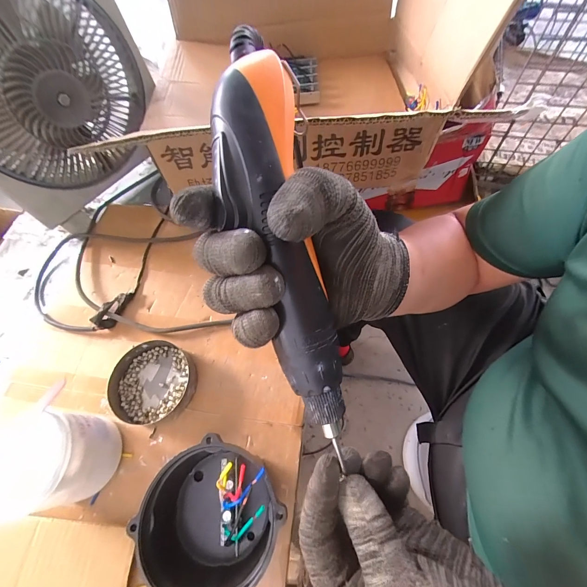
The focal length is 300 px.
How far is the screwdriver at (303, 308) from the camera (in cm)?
17.7
